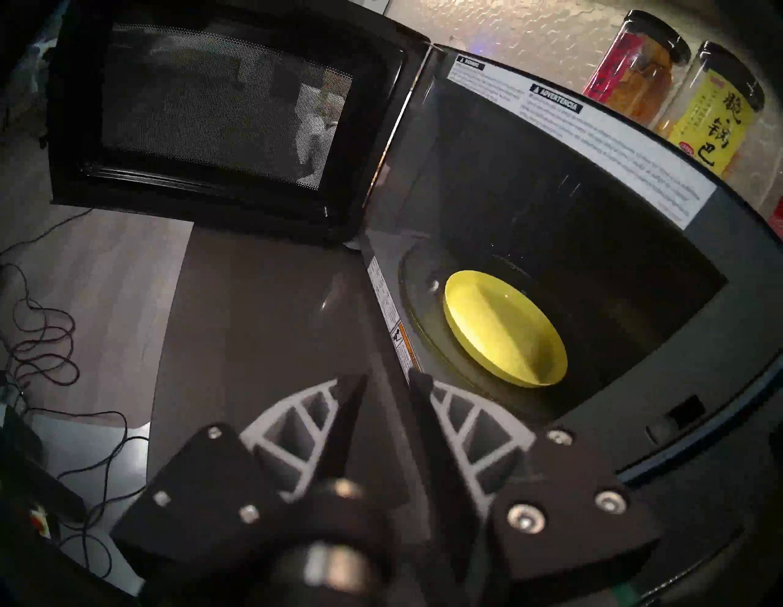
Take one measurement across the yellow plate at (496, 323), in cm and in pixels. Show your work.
Real size ≈ 18.0 cm
Opposite edges: (447, 281), (560, 380)
Size in the image = √((560 - 447)² + (380 - 281)²) = 150 px
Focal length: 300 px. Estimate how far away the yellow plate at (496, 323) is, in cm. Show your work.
Depth = focal length × real size / size in the image = 300 × 18.0 / 150 = 36.0 cm
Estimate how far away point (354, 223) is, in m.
0.444
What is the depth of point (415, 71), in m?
0.314
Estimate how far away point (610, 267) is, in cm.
43.1
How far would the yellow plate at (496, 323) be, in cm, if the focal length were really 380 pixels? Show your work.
Depth = focal length × real size / size in the image = 380 × 18.0 / 150 = 45.6 cm
